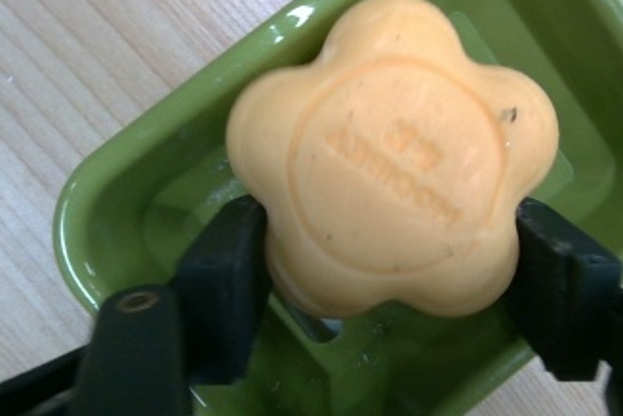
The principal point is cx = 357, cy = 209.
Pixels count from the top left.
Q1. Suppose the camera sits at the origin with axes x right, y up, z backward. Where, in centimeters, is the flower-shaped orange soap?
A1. (0.6, 1.2, -6.9)

